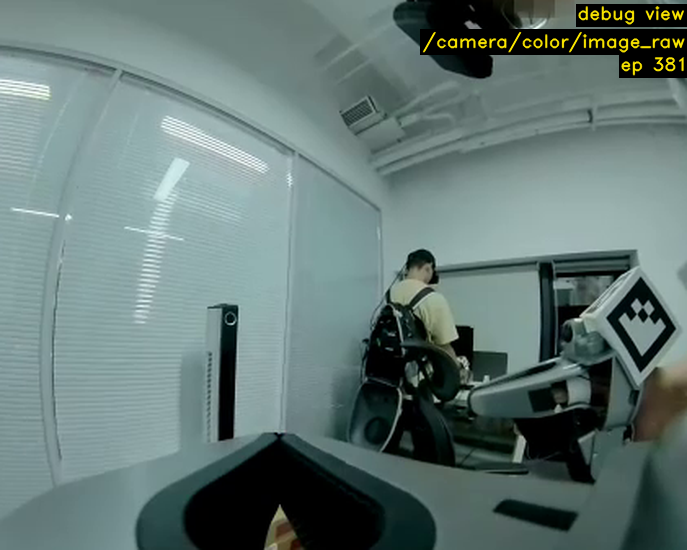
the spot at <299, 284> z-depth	155 centimetres
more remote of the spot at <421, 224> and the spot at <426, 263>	the spot at <421, 224>
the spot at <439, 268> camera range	243 centimetres
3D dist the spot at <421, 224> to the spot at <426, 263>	90 centimetres
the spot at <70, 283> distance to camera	57 centimetres
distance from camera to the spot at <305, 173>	177 centimetres
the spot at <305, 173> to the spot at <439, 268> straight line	152 centimetres
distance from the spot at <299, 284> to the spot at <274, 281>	20 centimetres
